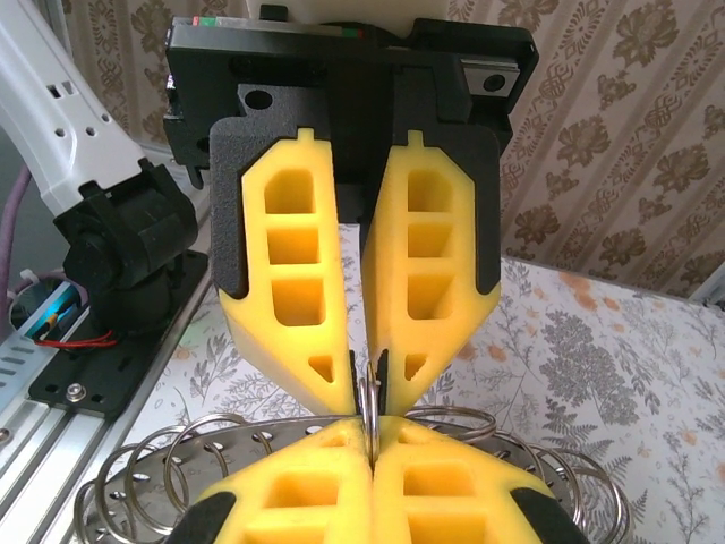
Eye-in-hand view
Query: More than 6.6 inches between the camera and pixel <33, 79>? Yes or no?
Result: Yes
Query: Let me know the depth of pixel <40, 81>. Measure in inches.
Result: 10.8
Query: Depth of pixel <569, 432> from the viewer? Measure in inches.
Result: 16.6
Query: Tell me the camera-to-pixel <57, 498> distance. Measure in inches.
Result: 11.6
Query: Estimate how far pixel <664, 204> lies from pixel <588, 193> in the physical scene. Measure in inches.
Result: 4.3
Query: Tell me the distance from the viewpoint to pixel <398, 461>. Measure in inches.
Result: 2.8
